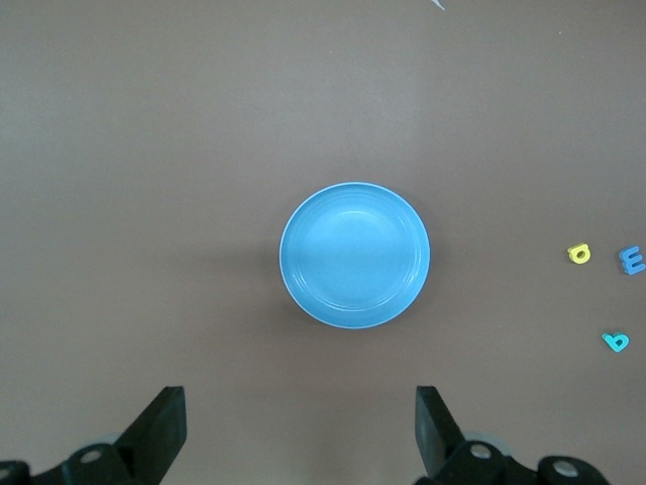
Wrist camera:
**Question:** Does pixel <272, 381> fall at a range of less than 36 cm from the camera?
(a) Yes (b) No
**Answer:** (b)

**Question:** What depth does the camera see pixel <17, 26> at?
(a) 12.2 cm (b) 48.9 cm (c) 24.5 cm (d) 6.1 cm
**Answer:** (b)

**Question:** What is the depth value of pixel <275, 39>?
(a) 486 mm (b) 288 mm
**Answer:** (a)

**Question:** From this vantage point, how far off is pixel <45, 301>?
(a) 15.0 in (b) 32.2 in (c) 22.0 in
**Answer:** (c)

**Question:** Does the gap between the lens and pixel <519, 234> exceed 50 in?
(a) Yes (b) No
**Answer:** (b)

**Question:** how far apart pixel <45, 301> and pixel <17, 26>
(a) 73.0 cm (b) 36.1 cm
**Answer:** (b)

